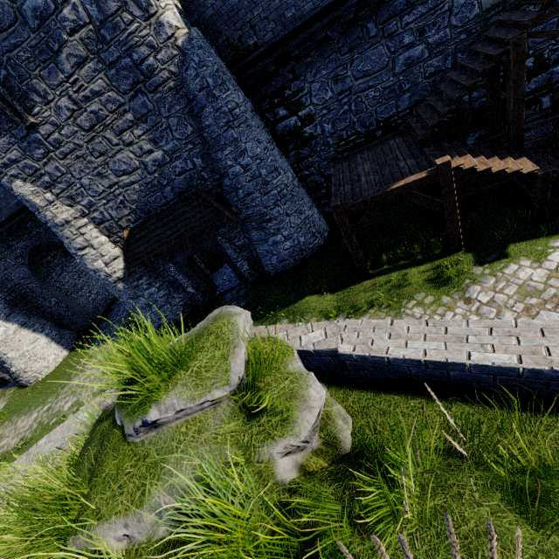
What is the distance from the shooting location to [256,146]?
1051cm

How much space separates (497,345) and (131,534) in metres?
3.97

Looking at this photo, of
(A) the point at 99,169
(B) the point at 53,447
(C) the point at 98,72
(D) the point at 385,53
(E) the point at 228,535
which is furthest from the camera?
(A) the point at 99,169

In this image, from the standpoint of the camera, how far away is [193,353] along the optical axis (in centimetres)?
321

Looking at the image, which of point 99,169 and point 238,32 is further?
point 99,169

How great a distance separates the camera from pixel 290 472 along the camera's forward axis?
2.76 metres

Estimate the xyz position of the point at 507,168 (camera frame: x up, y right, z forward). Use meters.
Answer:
(2.97, 6.08, 7.46)

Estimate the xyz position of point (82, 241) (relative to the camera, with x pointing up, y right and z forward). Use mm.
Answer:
(1760, -9122, 12945)

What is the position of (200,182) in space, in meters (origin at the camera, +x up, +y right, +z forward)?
(4.05, -3.32, 11.73)

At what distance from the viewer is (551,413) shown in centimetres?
247

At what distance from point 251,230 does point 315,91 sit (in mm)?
6123

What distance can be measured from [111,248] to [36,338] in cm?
1132

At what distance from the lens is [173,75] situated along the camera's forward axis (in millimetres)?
9438

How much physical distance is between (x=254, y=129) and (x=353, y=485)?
434 inches

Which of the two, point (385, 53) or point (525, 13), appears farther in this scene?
point (385, 53)

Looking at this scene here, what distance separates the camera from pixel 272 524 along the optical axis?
2.24 metres

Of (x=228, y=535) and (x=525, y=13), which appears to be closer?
(x=228, y=535)

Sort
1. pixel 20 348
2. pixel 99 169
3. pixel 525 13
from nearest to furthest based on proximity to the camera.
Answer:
pixel 525 13 < pixel 99 169 < pixel 20 348

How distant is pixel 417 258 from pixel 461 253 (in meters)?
1.30

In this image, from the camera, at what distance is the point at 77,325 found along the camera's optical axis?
853 inches

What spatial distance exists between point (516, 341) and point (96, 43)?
1298cm

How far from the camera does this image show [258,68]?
1048 centimetres

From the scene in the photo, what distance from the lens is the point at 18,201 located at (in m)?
14.9
